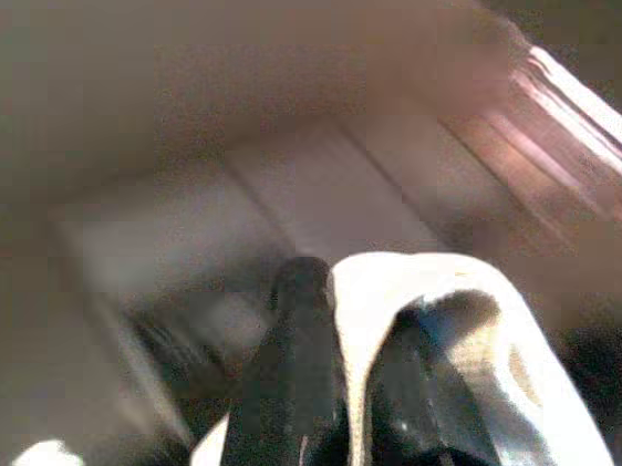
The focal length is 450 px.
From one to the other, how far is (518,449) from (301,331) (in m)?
0.037

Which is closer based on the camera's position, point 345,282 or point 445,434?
point 445,434

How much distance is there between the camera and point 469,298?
0.072m

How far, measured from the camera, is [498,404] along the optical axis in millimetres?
69

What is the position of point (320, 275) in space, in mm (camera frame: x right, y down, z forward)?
(2, 8, 85)

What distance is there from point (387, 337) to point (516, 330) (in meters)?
0.020

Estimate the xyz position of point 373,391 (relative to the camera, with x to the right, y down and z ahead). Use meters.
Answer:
(0.009, 0.022, 0.063)

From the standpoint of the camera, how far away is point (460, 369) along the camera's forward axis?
0.236 ft

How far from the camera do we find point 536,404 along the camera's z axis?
68mm

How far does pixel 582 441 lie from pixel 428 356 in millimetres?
27

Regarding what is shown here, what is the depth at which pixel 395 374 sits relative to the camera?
63 mm

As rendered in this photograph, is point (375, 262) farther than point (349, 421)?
Yes

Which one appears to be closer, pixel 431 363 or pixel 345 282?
pixel 431 363

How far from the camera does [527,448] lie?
0.067 metres

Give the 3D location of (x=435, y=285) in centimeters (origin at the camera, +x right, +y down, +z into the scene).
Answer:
(2.0, 0.8, 7.2)

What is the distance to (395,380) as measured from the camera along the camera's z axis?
0.063m

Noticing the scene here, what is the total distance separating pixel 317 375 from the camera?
62mm

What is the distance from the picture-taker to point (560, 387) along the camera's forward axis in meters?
0.069
